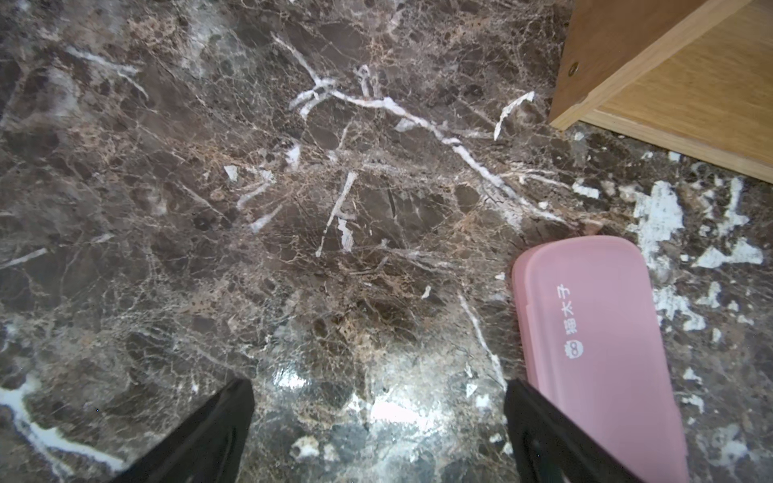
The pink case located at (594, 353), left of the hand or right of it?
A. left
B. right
B
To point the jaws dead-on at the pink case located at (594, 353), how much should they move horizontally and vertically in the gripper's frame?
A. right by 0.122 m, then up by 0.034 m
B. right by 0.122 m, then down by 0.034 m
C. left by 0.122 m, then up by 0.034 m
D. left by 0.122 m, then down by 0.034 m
B
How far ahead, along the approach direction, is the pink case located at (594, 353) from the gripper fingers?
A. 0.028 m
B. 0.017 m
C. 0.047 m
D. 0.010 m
C
